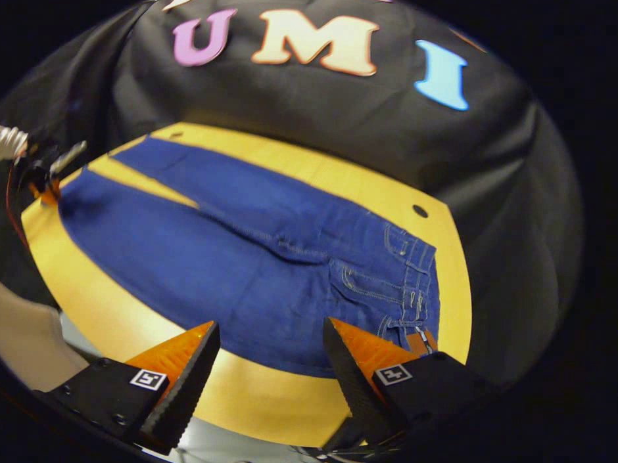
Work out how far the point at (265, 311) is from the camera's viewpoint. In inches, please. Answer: 9.3 inches
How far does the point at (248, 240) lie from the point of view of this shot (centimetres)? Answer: 31.3 centimetres
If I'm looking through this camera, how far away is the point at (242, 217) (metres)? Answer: 0.347 metres
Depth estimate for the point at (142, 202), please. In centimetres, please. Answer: 30.8 centimetres
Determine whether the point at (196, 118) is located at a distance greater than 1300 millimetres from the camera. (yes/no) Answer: No
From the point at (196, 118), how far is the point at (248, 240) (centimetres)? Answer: 62.4 centimetres
